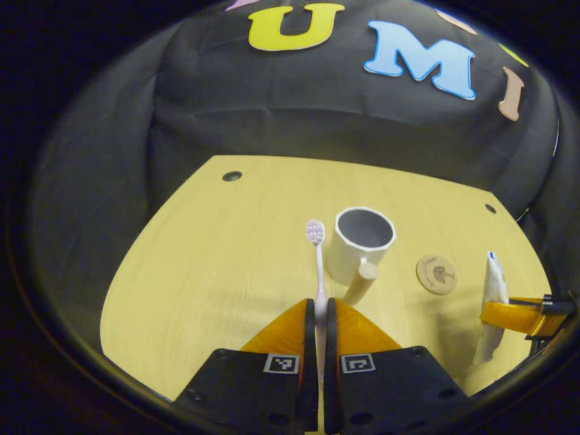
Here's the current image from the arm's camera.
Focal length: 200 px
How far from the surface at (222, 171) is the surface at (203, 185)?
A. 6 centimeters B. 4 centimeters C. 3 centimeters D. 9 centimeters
D
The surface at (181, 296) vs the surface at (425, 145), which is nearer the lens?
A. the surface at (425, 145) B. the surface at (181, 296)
B
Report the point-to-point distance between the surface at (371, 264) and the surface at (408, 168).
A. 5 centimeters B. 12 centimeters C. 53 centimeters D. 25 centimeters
C
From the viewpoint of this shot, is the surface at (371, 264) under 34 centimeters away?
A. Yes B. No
A
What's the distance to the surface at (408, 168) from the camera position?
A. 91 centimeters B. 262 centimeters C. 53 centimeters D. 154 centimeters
C
